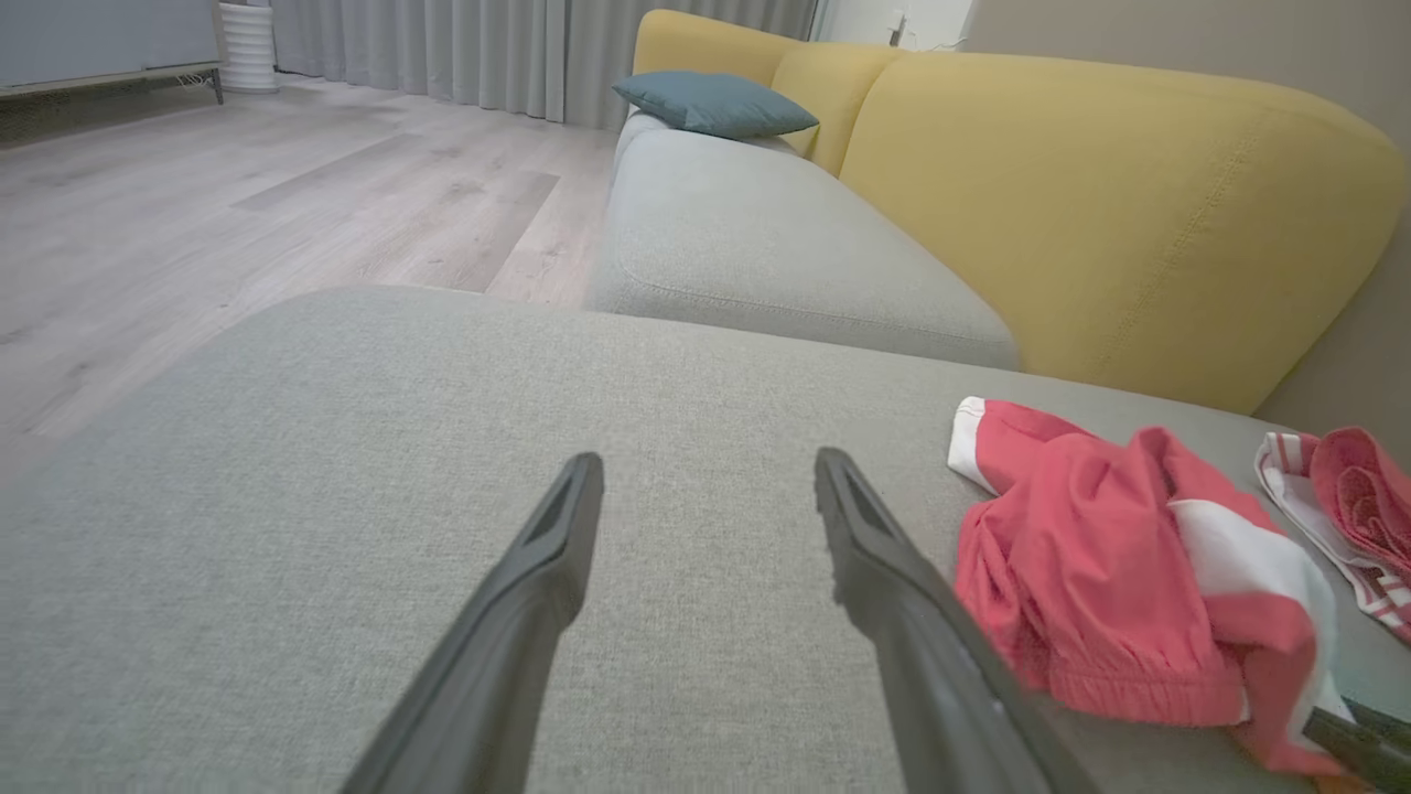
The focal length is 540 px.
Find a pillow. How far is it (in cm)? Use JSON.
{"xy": [722, 106], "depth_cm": 150.8}
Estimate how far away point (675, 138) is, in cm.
131.9
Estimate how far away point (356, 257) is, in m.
1.243
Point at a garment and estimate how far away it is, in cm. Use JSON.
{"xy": [1149, 602], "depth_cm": 18.0}
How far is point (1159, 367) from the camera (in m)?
0.635
